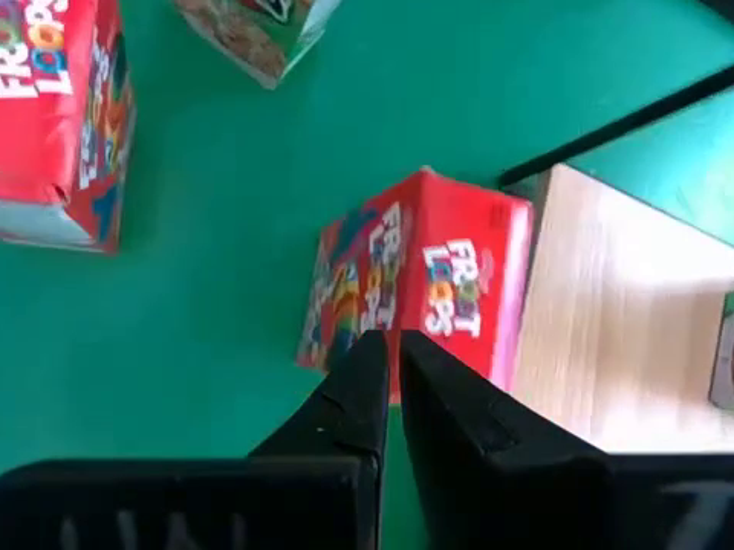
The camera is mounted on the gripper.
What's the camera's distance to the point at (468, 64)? approximately 31.0 cm
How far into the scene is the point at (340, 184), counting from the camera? approximately 27.2 cm
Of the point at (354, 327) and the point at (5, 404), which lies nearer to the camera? the point at (354, 327)
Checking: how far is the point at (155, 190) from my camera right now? approximately 23.8 cm
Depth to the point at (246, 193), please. approximately 25.4 cm
